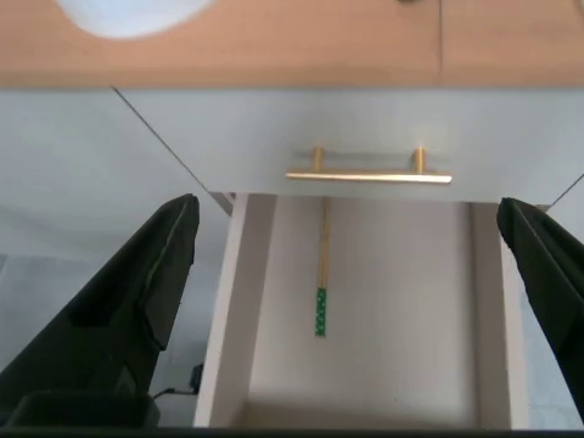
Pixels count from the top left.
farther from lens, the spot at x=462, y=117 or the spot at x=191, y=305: The spot at x=191, y=305.
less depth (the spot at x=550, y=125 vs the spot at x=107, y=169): The spot at x=550, y=125.
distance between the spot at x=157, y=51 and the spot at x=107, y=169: 21.2 centimetres.
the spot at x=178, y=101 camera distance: 31.2 centimetres.
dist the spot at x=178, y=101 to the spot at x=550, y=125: 28.2 centimetres.
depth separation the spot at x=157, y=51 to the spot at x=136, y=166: 15.4 centimetres.
